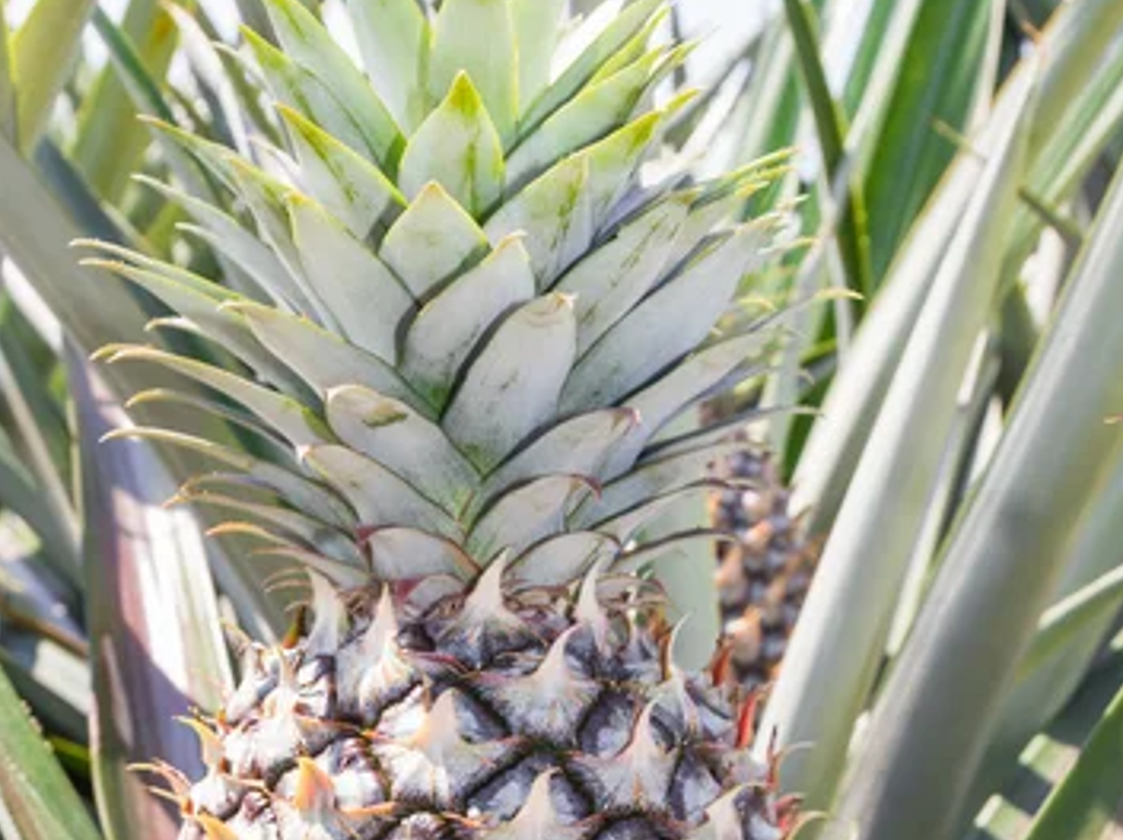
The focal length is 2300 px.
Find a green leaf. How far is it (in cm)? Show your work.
Pixel: (895, 485)
Edge pixels: (793, 790), (1022, 84)
Apparent span = sqrt((1022 - 793)^2 + (790 - 84)^2) = 742 px
True span ≈ 17.8 cm
Depth = focal length * true span / apparent span = 2300 * 17.8 / 742 = 55.2 cm
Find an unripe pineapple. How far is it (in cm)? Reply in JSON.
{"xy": [491, 790], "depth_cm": 42.5}
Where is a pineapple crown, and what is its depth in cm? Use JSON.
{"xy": [456, 287], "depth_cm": 42.2}
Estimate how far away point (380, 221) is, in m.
0.440
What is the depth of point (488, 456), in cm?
44.5
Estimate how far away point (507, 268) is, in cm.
42.1
